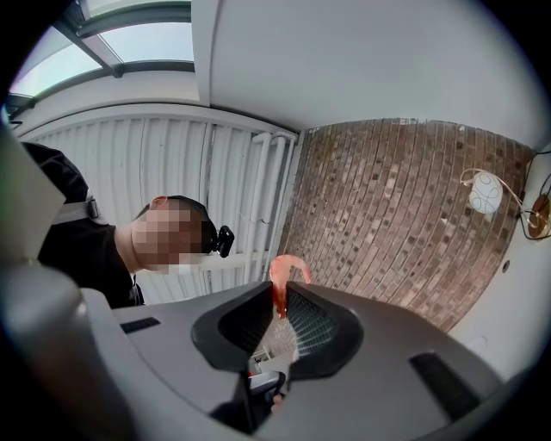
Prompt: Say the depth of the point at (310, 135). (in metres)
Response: 1.241m.

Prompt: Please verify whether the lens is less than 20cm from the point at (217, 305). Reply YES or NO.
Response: YES.

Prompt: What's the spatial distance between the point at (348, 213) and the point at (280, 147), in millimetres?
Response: 911mm.

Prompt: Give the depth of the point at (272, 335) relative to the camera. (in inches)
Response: 77.0in.

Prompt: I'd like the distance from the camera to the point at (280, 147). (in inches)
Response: 48.4in.

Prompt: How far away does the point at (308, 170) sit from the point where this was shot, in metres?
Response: 1.286m.

